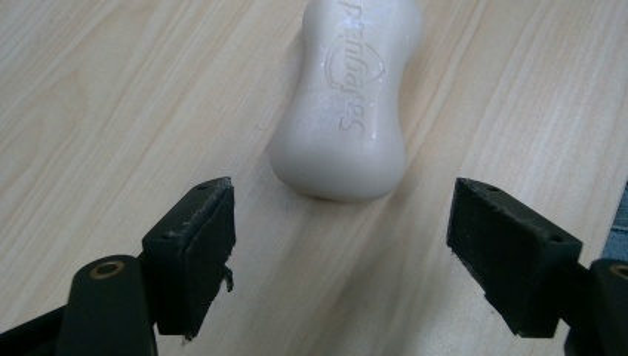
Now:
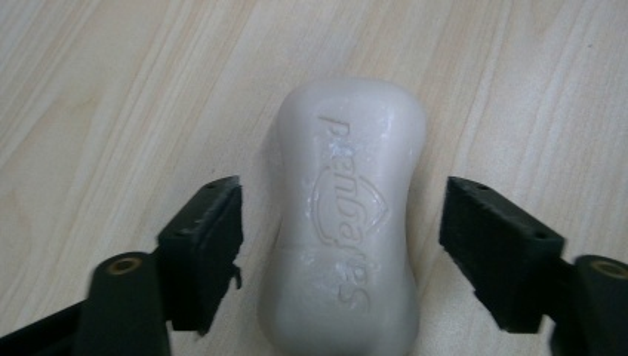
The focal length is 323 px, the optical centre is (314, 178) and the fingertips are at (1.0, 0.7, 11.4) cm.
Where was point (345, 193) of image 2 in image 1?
[353, 54]
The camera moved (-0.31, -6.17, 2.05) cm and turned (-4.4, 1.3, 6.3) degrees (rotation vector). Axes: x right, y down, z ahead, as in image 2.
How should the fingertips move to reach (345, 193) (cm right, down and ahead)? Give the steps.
Match in image 1: (353, 54)
Lens distortion: small
Without the rotation = (353, 54) rotated by (4.4, -1.3, -6.3) degrees = (331, 22)
Shift in y = 22 - 193 = -171 px
Pixels from centre = 22 - 178 = -156 px
Depth = (focal length * move down - pixels from centre * move ahead) / shift = (323 * (-6.17) - (-156) * 2.05) / (-171) = (-1992.91 - (-319.8)) / (-171) = -1673.11 / (-171) = 9.8 cm
Right of the camera = (x - centre x) * depth / focal length = (345 - 314) * 9.8 / 323 = 0.9 cm
Down from the camera = (y - centre y) * depth / focal length = (193 - 178) * 9.8 / 323 = 0.5 cm
From the fingertips = (right, down, depth) - fingertips = (0.9, 0.5, 9.8) - (1.0, 0.7, 11.4) = (-0.1, -0.2, -1.6) cm
Between the fingers? yes
